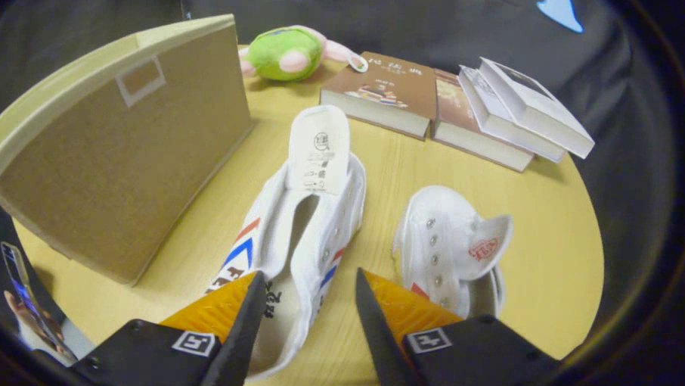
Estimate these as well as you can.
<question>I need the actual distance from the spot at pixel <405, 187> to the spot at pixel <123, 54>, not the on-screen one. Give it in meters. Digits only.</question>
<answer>0.43</answer>
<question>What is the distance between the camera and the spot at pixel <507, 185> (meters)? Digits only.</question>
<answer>0.31</answer>
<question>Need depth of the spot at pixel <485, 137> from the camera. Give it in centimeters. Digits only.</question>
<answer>31</answer>
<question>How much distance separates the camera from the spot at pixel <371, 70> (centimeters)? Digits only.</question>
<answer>41</answer>
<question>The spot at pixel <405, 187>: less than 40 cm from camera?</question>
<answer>Yes.</answer>
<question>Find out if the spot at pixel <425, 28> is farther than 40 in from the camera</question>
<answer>No.</answer>
